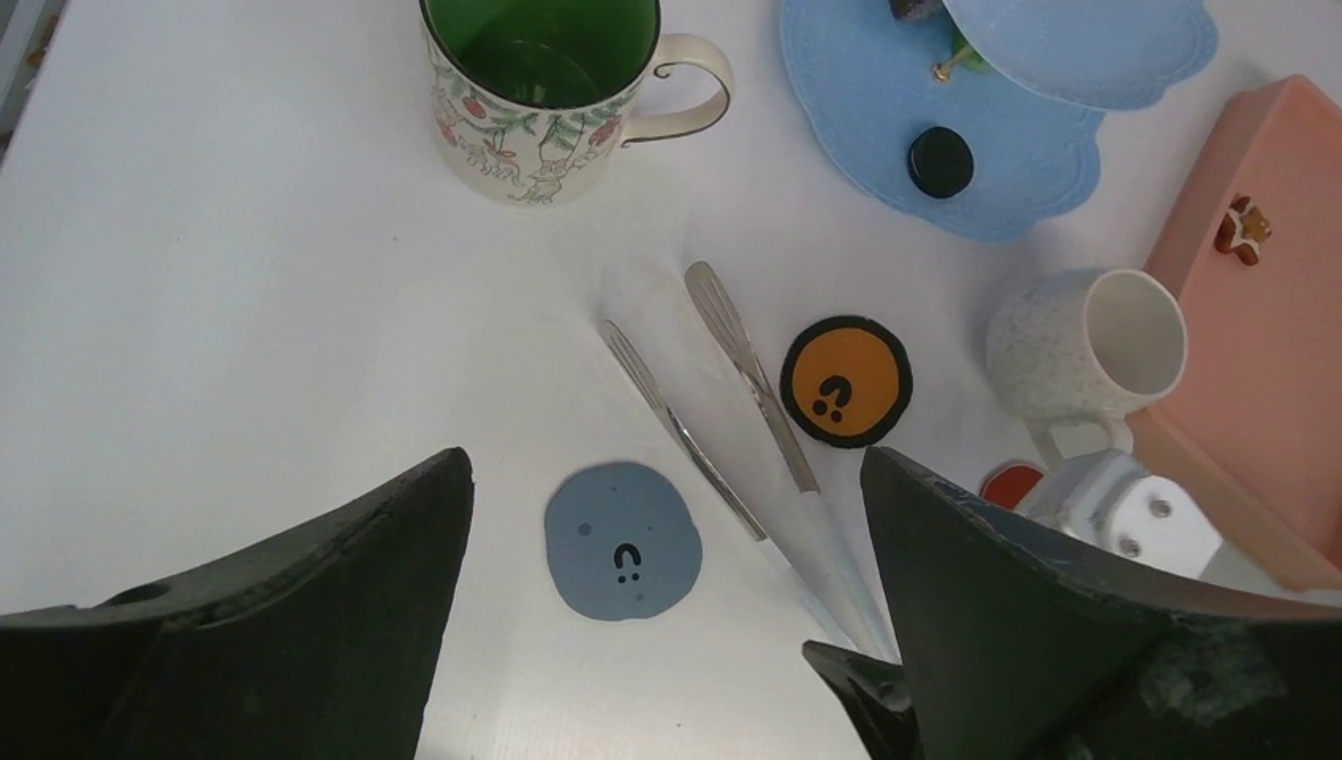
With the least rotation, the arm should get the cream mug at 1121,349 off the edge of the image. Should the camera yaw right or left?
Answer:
left
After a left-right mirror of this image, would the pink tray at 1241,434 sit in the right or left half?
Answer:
left
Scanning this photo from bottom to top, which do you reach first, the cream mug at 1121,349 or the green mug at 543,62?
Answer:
the cream mug
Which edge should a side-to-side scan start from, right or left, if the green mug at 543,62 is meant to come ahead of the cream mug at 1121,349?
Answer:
left
